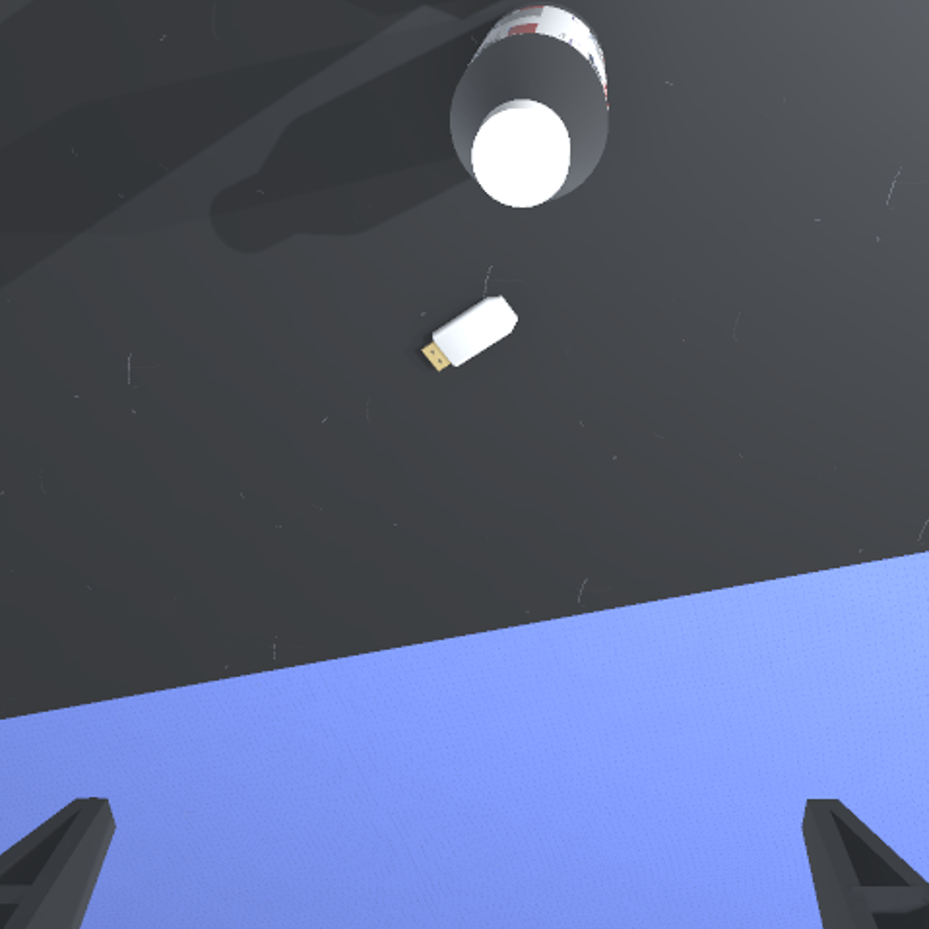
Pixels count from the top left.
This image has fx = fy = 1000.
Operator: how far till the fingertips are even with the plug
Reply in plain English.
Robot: 0.384 metres forward.
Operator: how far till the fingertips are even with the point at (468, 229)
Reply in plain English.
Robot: 0.391 metres forward.
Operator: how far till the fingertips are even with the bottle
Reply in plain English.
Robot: 0.238 metres forward.
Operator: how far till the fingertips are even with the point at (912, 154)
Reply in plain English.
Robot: 0.382 metres forward.
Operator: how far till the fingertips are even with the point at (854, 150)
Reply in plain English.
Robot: 0.383 metres forward.
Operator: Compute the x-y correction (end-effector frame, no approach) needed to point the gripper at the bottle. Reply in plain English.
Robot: The offset is 0.007 metres to the right and 0.037 metres up.
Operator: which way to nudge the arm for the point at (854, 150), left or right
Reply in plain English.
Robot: Right, that's it.
